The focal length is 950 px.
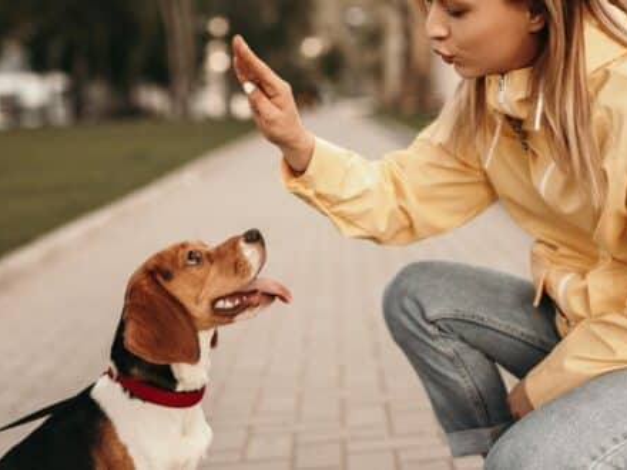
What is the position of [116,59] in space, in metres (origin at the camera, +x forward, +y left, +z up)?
(50.22, 10.23, 9.15)

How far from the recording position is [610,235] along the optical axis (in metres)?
2.40

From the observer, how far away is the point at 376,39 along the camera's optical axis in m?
63.6

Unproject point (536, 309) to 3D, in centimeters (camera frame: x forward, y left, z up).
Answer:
(300, -71, -24)

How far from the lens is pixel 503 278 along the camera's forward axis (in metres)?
3.16

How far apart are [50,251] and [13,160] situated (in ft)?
52.2

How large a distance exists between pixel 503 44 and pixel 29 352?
15.2 feet

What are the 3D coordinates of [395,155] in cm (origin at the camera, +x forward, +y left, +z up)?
(307, -27, 26)

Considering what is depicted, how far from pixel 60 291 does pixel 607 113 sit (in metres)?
6.55

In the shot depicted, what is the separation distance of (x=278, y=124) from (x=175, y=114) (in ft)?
156

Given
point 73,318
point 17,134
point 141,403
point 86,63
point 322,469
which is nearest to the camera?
point 141,403

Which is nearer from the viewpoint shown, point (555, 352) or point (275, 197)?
point (555, 352)

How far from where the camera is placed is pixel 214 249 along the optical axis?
318 centimetres

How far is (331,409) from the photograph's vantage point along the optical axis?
4708 millimetres

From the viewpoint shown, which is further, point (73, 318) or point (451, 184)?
point (73, 318)

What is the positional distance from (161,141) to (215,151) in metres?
6.00

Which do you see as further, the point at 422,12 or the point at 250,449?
the point at 250,449

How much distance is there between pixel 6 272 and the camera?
28.1 ft

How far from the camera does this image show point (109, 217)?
11.8 meters

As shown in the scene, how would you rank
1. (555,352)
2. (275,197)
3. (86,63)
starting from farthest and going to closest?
(86,63) → (275,197) → (555,352)

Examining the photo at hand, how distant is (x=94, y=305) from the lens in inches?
296

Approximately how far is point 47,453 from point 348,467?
1.44 metres

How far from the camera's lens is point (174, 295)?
3.01 meters
